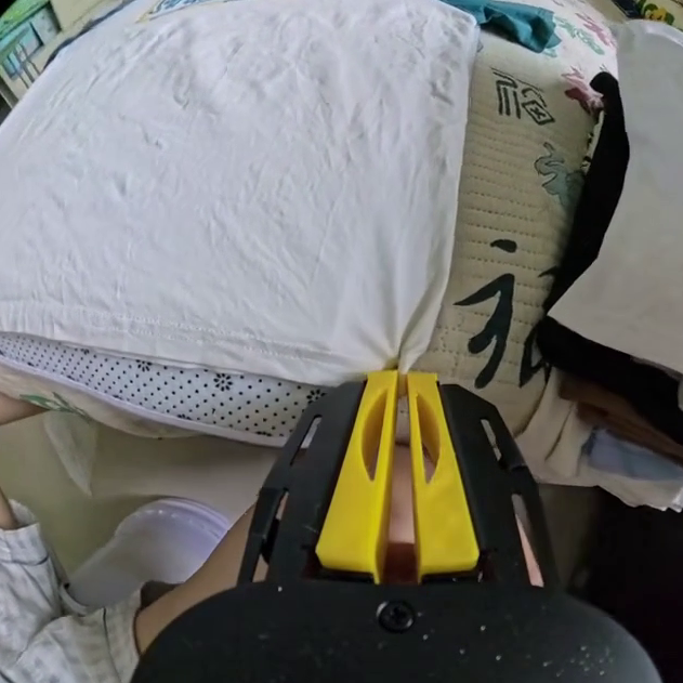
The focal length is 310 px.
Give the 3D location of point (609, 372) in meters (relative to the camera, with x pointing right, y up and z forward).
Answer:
(0.185, -0.016, 0.157)

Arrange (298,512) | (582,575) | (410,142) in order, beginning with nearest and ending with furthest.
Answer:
(298,512) < (410,142) < (582,575)

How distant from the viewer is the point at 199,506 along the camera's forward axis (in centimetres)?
72.6

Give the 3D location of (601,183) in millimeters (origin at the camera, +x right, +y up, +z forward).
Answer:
(218, 151, 187)

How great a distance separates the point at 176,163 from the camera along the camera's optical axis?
194 mm

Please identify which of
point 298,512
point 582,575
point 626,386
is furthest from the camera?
point 582,575

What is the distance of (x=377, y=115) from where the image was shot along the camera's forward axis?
210 millimetres

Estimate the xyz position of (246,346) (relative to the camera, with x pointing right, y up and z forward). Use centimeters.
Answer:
(-5.6, -0.2, 17.8)

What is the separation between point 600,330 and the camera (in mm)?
150

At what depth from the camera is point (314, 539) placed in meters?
0.059

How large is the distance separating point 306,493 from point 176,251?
0.179m

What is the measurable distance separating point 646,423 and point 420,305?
0.206m

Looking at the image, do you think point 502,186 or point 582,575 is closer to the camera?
point 502,186

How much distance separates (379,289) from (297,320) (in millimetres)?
53

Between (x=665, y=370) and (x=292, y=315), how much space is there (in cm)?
25.5

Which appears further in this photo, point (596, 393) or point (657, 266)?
point (596, 393)

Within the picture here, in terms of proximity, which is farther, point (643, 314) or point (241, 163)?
point (241, 163)

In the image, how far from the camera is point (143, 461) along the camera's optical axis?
2.601 feet

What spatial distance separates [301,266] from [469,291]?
0.123 meters

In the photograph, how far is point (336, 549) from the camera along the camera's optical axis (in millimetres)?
57

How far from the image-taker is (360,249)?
0.190 m

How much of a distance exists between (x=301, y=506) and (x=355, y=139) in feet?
0.769

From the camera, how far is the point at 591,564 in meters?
0.614
